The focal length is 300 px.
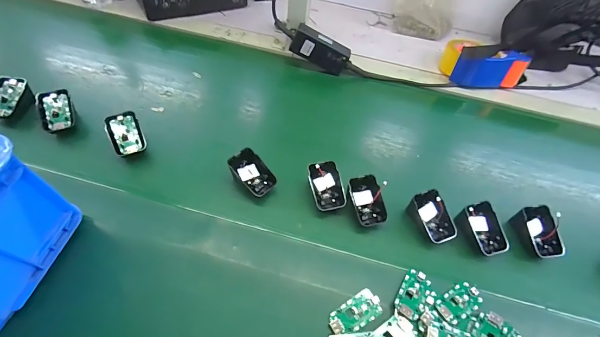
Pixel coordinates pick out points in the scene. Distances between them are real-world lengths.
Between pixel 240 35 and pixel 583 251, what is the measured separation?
28.62 inches

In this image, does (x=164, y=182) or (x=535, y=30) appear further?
(x=535, y=30)

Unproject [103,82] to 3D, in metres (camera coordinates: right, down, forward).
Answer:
(-0.363, -0.159, 0.559)

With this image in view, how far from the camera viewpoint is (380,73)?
0.636m

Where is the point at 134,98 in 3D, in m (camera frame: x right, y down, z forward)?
(-0.297, -0.126, 0.544)

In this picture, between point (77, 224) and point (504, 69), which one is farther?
point (504, 69)

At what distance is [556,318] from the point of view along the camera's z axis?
0.365 meters

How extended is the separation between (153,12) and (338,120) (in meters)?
0.484

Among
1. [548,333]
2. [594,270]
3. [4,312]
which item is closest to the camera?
[4,312]

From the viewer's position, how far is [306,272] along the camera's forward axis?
365 mm

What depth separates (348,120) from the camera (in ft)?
2.522

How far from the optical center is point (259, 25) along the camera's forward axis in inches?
28.17

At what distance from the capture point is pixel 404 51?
2.337 ft

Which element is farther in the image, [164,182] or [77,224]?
[164,182]

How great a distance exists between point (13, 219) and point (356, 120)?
25.79 inches

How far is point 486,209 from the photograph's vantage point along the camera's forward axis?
1.391 feet

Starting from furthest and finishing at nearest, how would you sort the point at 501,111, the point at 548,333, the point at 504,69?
the point at 501,111
the point at 504,69
the point at 548,333

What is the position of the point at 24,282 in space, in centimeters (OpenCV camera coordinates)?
(-29.5, 12.2, 32.5)

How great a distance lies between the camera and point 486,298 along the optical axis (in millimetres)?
375

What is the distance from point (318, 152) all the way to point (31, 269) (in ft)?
1.922

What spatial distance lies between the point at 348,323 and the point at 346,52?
483mm

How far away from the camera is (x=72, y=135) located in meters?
0.486

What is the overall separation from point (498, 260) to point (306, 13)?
1.747 feet
